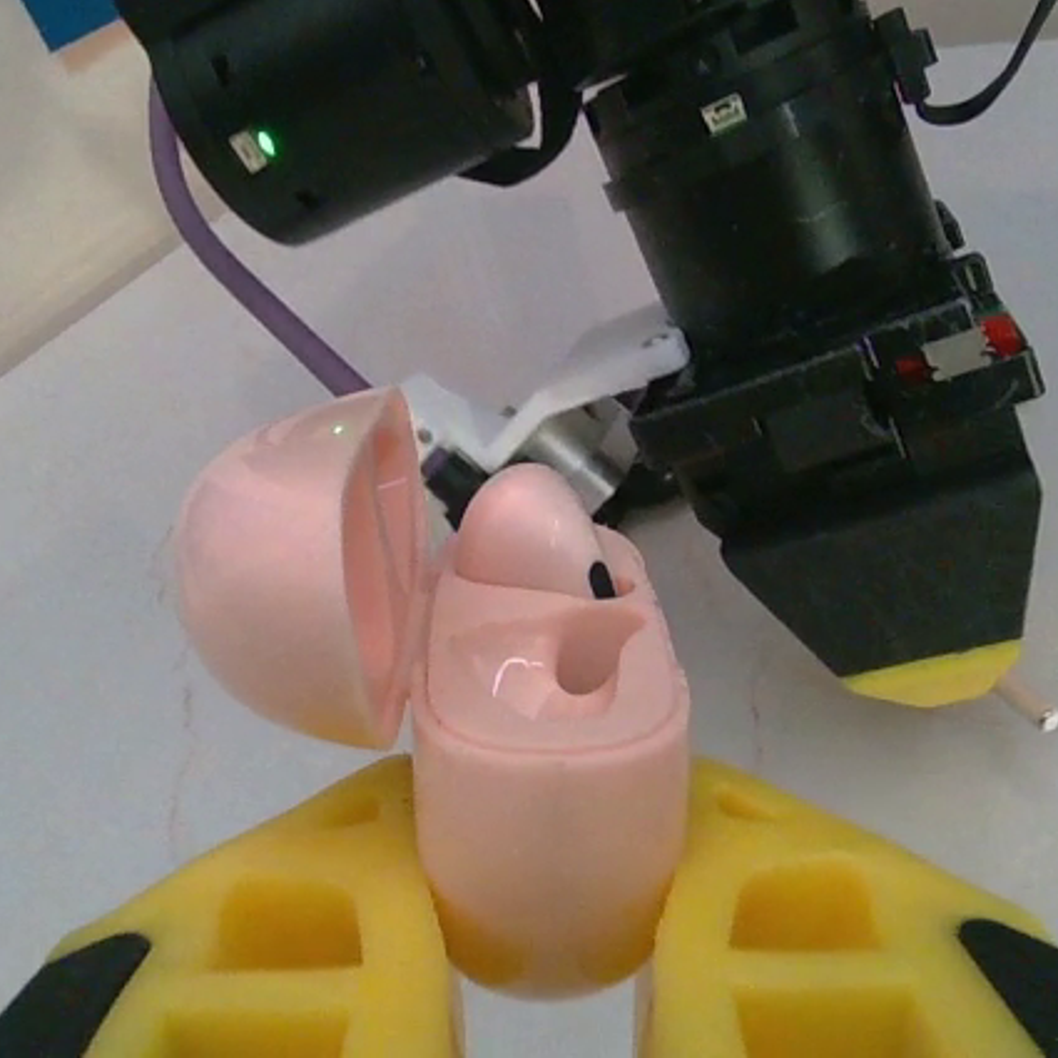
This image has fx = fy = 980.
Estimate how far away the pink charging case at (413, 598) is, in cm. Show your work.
Actual size ≈ 4.6 cm
Endpoints: (271, 427), (663, 898)
Apparent size = √((663 − 271)² + (898 − 427)²) = 613 px
Distance from the camera = focal length × actual size / apparent size = 980 × 4.6 / 613 = 7.4 cm
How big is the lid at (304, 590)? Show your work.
Actual size ≈ 2.6 cm
Endpoints: (296, 416), (311, 734)
Apparent size = √((311 − 296)² + (734 − 416)²) = 318 px
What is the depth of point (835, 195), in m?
0.173
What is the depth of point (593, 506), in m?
0.223
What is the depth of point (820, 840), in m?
0.071
